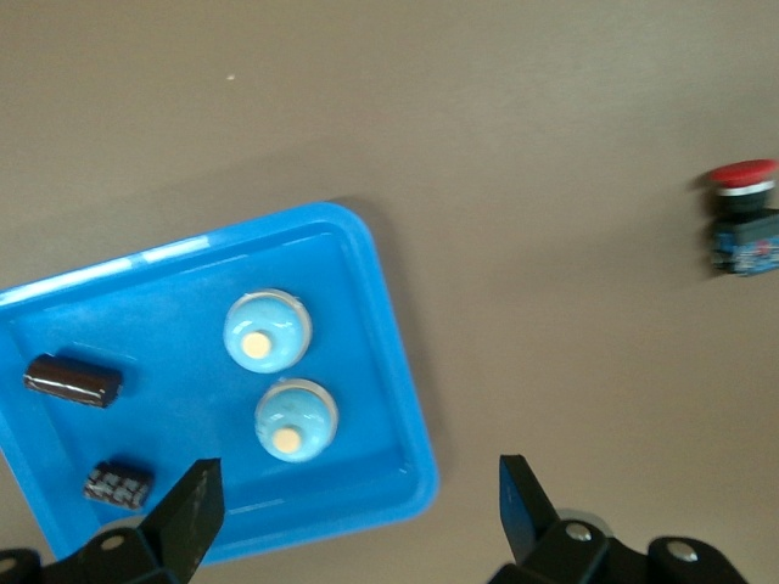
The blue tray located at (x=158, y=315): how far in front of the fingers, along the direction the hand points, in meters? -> Measured along the approach axis, the fingertips are short of the blue tray located at (x=158, y=315) by 0.22 meters.
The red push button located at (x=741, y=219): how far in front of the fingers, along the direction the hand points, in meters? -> Measured along the approach axis, the fingertips are short of the red push button located at (x=741, y=219) by 0.18 meters.
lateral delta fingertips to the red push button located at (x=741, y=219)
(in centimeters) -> Centering the tool tip on the red push button located at (x=741, y=219) calls for a sideways translation of 26 centimeters right.
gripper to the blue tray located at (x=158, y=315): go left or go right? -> To reach the blue tray located at (x=158, y=315), the hand has to go left.
